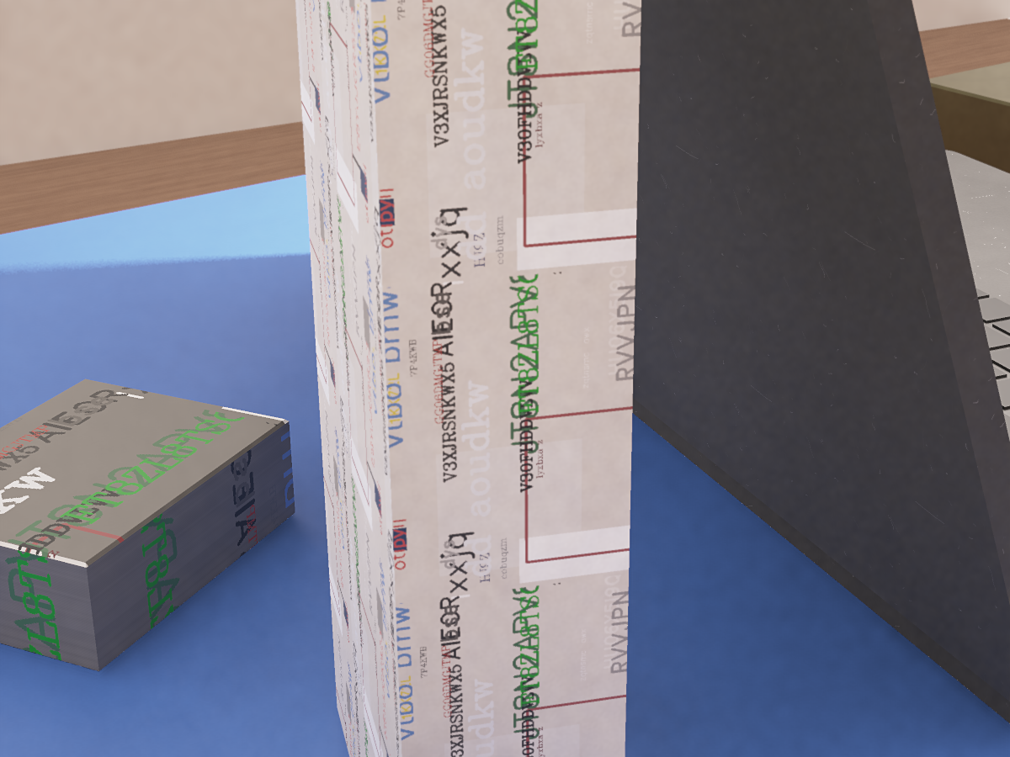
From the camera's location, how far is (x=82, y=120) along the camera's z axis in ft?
13.497

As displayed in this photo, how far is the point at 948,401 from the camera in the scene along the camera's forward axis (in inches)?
12.61

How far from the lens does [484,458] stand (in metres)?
0.257

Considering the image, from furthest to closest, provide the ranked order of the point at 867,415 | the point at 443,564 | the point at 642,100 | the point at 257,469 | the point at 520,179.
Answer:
the point at 257,469 → the point at 642,100 → the point at 867,415 → the point at 443,564 → the point at 520,179

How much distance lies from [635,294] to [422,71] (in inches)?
9.25

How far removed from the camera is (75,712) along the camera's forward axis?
378 millimetres

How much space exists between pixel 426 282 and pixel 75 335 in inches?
14.46

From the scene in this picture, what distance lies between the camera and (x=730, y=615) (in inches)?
16.26

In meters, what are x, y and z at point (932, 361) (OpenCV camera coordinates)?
(0.080, -0.003, 0.318)

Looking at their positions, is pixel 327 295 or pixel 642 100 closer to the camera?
pixel 327 295

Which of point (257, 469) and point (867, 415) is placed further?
point (257, 469)

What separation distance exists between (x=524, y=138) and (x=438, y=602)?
7.5cm

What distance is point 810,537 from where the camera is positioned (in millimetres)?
430

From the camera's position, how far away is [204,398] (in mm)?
535

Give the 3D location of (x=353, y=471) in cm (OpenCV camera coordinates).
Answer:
(-2.7, 1.6, 30.1)

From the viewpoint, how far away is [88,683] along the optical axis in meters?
0.389
